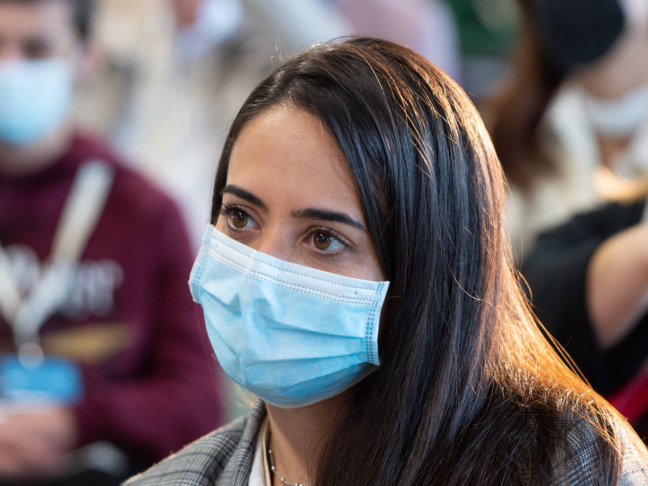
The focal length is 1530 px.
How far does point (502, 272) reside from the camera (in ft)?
8.49

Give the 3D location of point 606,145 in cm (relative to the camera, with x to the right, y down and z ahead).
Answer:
(106, -36, 572)

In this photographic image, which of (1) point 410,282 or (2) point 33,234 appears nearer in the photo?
(1) point 410,282

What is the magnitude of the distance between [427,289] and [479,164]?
9.5 inches

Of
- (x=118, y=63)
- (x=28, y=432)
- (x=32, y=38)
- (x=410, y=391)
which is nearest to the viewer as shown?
(x=410, y=391)

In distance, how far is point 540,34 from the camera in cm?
516

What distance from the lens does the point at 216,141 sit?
315 inches

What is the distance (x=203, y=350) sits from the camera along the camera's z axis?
5.29 meters

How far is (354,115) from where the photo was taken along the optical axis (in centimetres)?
240

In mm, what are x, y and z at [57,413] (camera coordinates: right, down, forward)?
(-838, 536, 4828)

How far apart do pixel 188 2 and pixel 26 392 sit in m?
2.95

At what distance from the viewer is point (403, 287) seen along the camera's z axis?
2409 millimetres

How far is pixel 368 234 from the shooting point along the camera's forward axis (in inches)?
94.2

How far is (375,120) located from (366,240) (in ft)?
0.61

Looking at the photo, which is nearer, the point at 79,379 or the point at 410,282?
the point at 410,282

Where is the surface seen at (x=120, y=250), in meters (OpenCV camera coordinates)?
(-0.71, 0.03, 5.37)

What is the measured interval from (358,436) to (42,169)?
3.35 meters

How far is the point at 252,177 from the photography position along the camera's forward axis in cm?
248

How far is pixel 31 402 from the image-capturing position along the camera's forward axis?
4962 millimetres

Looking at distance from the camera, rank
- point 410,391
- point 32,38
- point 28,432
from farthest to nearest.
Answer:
point 32,38
point 28,432
point 410,391

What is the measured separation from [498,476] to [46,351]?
319 centimetres

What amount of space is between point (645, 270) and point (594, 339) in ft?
1.06
